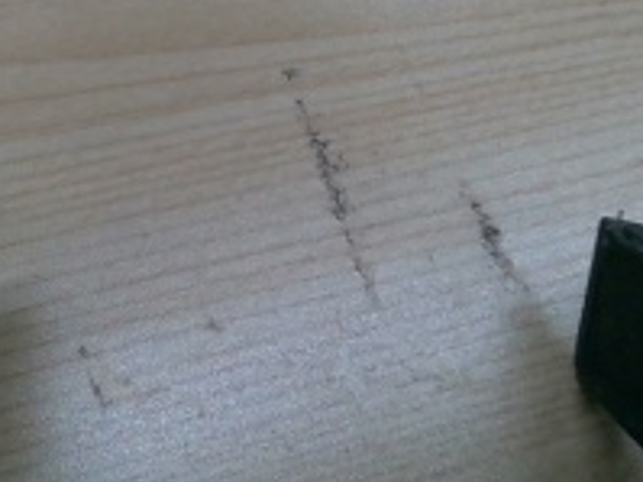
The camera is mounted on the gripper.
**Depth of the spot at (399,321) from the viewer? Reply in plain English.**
Relative to the camera, the spot at (399,321) sits at a depth of 10.8 cm.

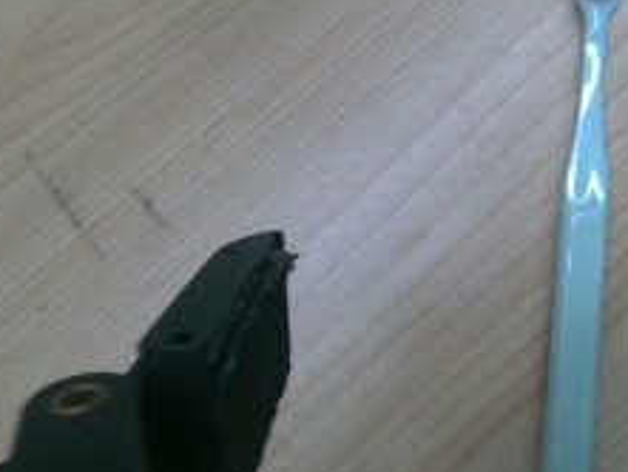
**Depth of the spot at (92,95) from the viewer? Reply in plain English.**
Relative to the camera, the spot at (92,95) sits at a depth of 20.0 cm.

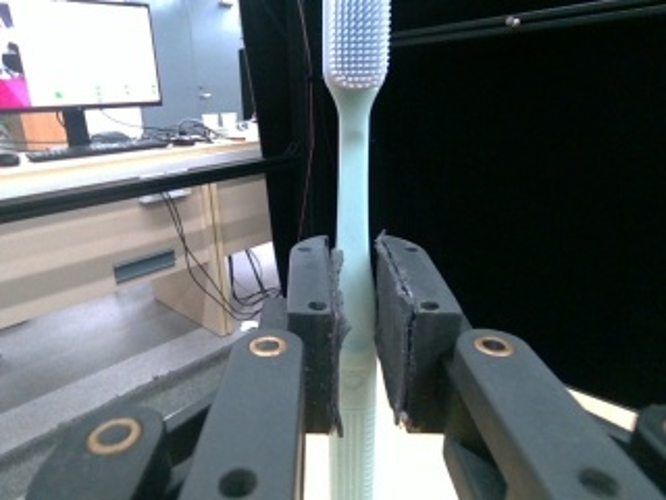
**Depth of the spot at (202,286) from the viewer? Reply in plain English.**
Relative to the camera, the spot at (202,286) sits at a depth of 172.1 cm.

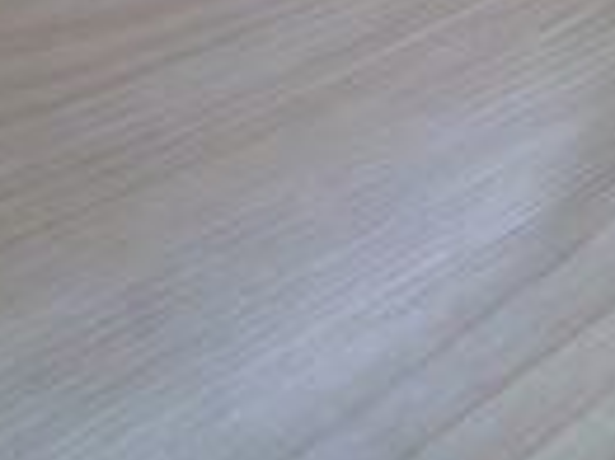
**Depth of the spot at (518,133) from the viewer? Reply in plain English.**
Relative to the camera, the spot at (518,133) sits at a depth of 20.0 cm.

